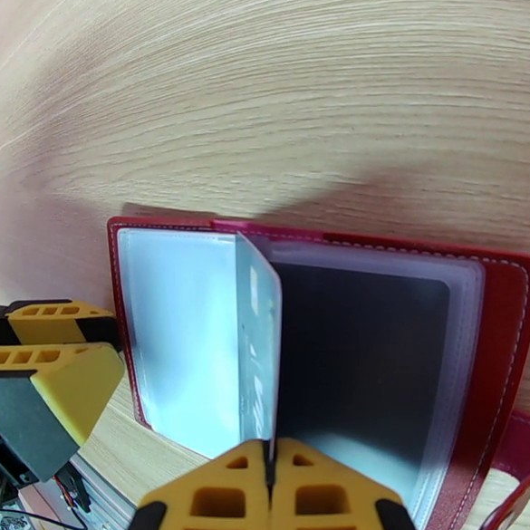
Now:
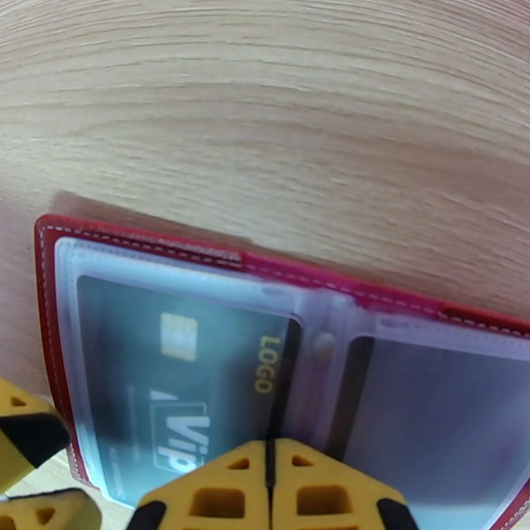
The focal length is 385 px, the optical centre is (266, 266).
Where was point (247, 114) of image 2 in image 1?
[191, 153]
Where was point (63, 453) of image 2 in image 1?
[127, 410]
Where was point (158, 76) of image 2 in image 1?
[151, 140]
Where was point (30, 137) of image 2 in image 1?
[98, 184]
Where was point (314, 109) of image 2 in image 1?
[219, 141]
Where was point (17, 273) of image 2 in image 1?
[98, 271]
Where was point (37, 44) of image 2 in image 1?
[95, 126]
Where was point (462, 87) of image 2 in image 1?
[293, 97]
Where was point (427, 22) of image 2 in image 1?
[268, 62]
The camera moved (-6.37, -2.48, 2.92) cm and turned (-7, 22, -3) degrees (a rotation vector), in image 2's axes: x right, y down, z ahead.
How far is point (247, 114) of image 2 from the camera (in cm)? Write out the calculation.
Match in image 1: (191, 153)
Lens distortion: too large to triangulate
Estimated depth ≈ 7.2 cm
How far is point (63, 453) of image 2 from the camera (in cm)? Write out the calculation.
Match in image 1: (127, 410)
Lens distortion: too large to triangulate
Estimated depth ≈ 12.5 cm
